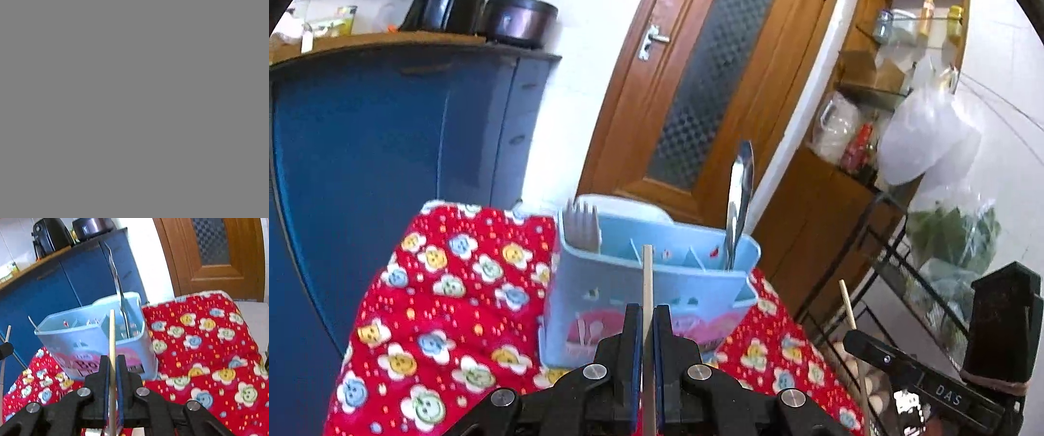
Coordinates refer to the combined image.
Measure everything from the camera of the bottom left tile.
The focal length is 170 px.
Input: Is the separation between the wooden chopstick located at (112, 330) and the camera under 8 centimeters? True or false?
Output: False
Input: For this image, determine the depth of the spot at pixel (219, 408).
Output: 19.1 centimeters
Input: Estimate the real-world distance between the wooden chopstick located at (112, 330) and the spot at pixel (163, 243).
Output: 132.2 centimeters
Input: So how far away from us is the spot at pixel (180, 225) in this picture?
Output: 107.5 centimeters
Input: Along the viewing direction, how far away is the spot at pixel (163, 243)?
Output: 123.3 centimeters
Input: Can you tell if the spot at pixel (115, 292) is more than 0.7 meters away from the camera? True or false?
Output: True
